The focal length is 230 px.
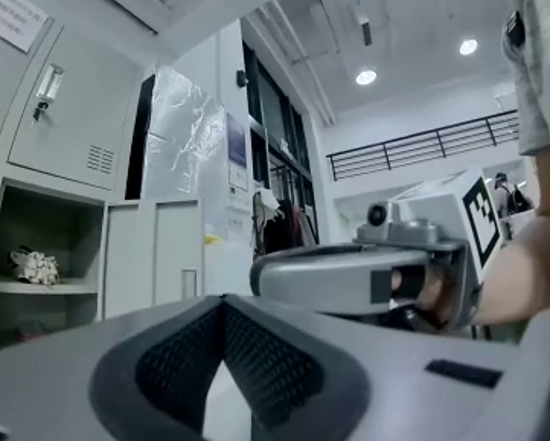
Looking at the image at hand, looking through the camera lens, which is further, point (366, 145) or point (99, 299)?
point (366, 145)

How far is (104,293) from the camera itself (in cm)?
43.3

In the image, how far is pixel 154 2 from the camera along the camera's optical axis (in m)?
0.941

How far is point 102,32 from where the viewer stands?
2.449ft

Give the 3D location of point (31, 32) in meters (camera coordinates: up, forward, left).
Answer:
(0.418, 0.221, 0.528)

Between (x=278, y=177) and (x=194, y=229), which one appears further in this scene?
(x=278, y=177)

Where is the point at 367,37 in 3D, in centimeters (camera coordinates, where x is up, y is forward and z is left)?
(334.9, 359.3, -197.3)

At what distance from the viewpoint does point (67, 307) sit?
583 mm

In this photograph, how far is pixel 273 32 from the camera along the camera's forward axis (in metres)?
3.364

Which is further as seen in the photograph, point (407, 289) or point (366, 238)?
point (366, 238)

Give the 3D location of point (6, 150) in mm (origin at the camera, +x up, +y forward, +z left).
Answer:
(116, 233, 495)

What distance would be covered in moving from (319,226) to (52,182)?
505.5cm

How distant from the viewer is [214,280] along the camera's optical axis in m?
0.714

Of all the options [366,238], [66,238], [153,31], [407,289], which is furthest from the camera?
[153,31]

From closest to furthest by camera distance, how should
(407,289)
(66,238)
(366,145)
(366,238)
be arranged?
(407,289)
(366,238)
(66,238)
(366,145)

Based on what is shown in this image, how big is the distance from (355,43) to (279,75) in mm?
1819

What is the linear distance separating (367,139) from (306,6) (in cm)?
344.2

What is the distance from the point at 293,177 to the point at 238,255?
3.529 m

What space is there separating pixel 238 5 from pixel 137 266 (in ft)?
4.811

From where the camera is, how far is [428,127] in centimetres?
515.2

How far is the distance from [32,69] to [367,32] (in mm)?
5086

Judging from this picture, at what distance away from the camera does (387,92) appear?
551.9cm

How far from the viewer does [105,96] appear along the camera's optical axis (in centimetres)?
43.8
